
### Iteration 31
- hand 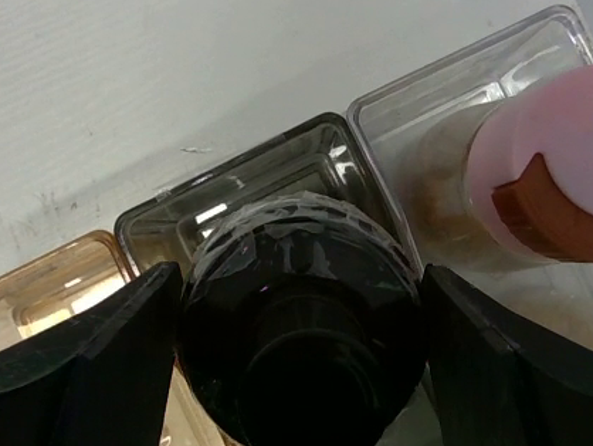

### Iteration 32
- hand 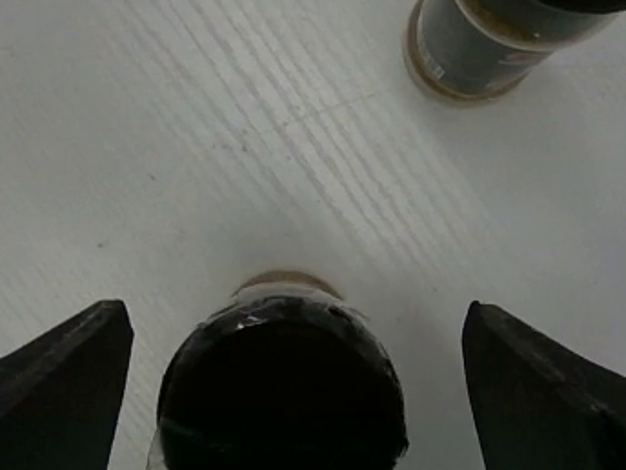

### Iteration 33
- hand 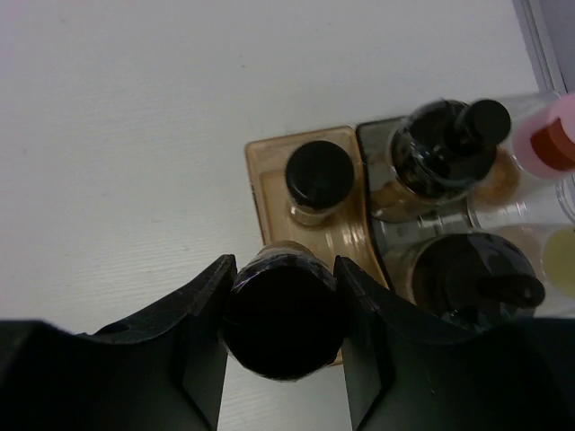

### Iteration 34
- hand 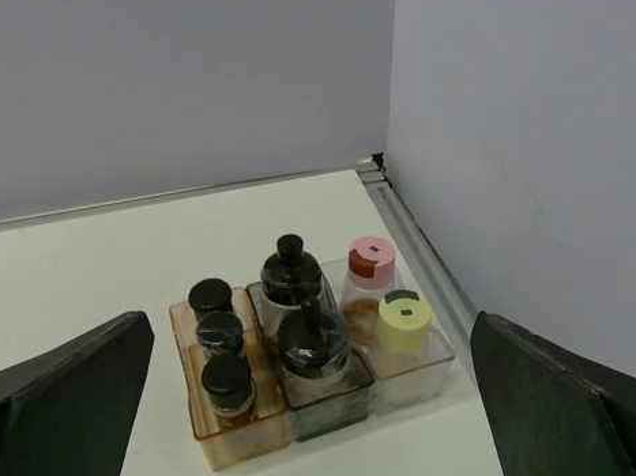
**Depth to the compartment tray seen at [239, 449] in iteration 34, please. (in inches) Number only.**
18.5

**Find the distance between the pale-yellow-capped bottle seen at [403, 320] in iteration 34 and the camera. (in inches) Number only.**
18.2

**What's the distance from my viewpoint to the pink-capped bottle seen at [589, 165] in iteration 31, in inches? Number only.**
4.9

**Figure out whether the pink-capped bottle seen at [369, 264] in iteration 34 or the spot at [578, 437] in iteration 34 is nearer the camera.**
spot at [578, 437] in iteration 34

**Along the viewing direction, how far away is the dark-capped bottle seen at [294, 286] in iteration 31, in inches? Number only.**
4.4

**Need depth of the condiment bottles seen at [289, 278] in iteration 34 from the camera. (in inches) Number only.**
19.6

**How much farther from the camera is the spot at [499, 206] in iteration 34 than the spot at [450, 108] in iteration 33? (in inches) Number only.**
14.3

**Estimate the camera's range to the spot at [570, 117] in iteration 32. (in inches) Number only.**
8.7

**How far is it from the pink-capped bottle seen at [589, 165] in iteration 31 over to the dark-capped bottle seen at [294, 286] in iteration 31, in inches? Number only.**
2.9

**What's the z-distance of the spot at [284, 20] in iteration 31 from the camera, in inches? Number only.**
9.2

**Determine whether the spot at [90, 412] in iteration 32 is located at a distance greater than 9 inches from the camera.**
No

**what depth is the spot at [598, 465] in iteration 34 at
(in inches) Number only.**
3.1

